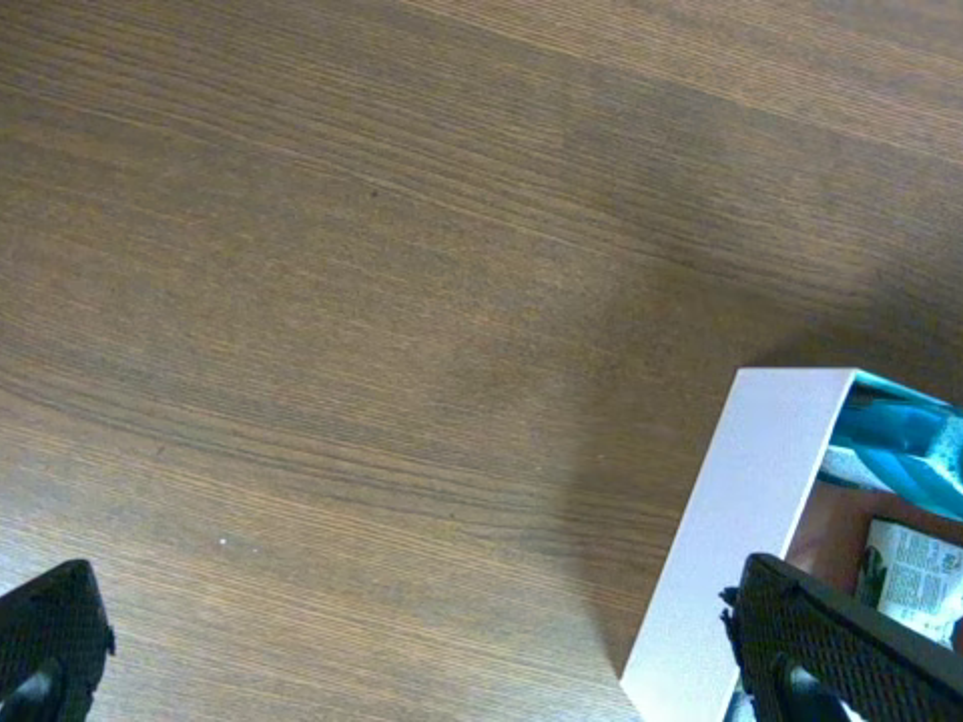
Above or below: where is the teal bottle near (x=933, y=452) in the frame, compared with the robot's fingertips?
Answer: above
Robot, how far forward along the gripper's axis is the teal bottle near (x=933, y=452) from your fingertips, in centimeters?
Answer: 12.3
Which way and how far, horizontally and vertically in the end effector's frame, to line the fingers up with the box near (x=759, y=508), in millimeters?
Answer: 153 to the right; 119 down
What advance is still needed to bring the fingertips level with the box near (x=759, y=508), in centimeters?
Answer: 16.7
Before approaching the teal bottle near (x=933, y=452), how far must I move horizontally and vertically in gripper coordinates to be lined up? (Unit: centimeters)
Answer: 18.3 to the right; 5.9 down
